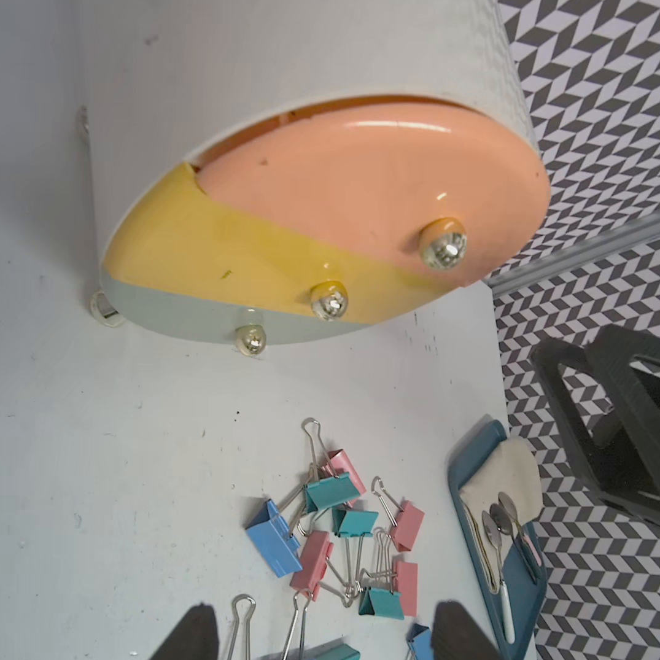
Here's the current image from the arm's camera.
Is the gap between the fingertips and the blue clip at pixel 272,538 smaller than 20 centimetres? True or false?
false
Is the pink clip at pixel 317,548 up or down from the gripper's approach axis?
down
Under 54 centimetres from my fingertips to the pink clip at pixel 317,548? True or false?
true
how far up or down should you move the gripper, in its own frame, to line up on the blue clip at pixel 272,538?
down by 17.1 centimetres
